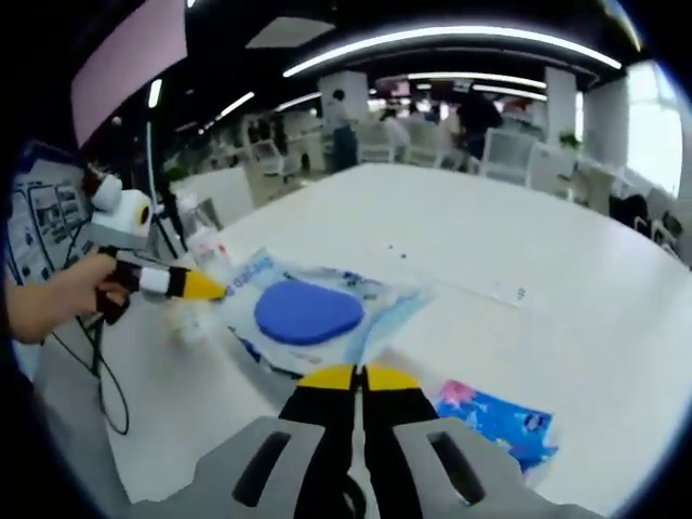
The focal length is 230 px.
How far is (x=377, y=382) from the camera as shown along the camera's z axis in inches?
3.39

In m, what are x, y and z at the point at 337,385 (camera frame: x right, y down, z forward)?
(-0.008, 0.050, 0.085)

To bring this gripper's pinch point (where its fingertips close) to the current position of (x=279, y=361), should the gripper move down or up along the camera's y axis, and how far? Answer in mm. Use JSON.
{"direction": "down", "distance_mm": 19}

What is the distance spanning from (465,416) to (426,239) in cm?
31.1

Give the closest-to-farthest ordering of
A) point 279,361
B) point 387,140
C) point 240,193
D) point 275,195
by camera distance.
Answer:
point 279,361 < point 240,193 < point 387,140 < point 275,195

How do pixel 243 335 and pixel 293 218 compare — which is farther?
pixel 293 218

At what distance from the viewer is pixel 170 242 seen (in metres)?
1.263

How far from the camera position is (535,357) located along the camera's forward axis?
185mm

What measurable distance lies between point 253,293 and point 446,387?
0.698 feet

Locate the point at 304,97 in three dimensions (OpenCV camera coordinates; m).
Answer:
(-1.229, -3.923, 4.281)

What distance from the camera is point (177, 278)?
17.4cm

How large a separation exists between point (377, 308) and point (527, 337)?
0.203 metres

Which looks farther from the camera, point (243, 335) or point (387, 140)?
point (387, 140)

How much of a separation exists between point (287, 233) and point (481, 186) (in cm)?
59.0

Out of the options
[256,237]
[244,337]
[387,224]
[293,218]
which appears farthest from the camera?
[293,218]

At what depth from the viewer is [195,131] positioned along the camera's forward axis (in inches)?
141.02

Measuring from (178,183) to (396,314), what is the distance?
306.5cm

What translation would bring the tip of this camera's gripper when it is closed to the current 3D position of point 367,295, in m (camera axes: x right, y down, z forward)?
(-0.003, -0.031, 0.044)

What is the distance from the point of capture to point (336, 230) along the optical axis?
18.67 inches

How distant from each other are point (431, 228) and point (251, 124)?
5745 mm

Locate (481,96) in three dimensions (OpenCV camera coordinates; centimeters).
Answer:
(135.9, -181.5, 171.3)

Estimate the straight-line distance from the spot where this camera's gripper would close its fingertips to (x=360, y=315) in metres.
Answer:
0.038

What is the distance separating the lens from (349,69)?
12.479 feet

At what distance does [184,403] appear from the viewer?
18.1 cm

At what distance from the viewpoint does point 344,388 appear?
0.270 feet

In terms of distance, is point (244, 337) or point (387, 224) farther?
point (387, 224)

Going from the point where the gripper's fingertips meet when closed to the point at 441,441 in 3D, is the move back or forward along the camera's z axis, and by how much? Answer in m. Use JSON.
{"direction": "back", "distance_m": 0.079}
